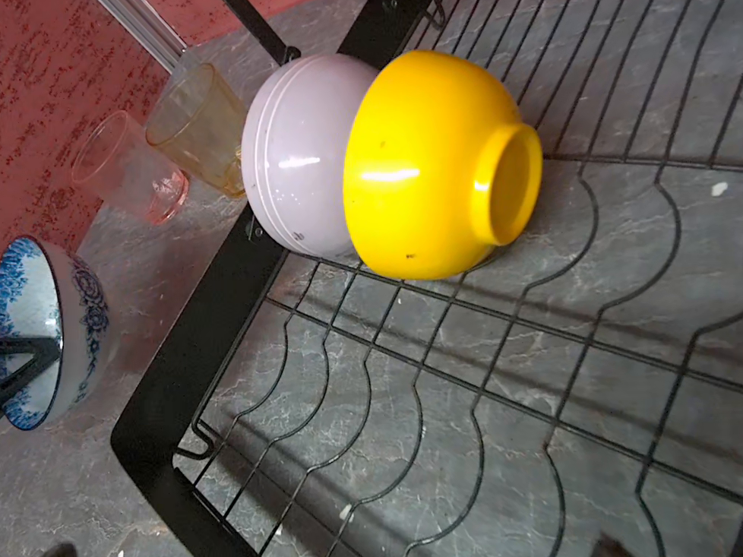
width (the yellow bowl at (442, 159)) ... 95 mm
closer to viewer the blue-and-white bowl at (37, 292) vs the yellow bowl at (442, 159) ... the yellow bowl
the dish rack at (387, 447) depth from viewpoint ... 279 mm
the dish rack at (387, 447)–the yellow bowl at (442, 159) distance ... 147 mm
